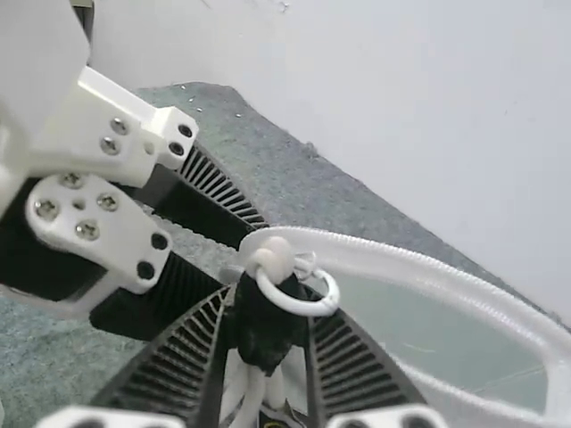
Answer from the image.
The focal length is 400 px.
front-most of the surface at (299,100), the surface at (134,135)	the surface at (134,135)
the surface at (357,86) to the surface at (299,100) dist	11.5 centimetres
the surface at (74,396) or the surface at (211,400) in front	the surface at (211,400)
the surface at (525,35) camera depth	44.1 centimetres
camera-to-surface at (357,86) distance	58.7 centimetres
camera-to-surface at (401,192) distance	58.5 centimetres
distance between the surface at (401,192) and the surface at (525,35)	23.9 centimetres
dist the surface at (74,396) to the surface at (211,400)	22.4 centimetres
